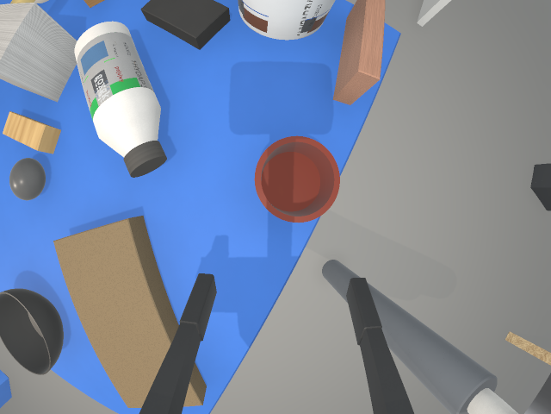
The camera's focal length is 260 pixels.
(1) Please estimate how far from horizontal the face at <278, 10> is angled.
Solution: 87 deg
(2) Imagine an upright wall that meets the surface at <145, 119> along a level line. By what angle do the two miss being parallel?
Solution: 33 deg
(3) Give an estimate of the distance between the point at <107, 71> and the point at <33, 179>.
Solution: 12.0 centimetres
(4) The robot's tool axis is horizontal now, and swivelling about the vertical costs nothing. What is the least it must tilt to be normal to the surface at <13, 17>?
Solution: 90 deg
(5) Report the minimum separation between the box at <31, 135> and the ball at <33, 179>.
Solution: 1.0 centimetres
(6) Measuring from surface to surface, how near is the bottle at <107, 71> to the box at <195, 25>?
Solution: 2.4 centimetres
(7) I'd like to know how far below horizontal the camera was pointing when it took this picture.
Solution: 84 deg
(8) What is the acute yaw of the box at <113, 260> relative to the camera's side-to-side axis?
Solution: 76 deg
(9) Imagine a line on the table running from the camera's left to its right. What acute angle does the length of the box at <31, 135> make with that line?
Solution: 21 deg
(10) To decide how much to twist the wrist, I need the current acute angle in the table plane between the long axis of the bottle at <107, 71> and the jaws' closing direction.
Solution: 61 deg
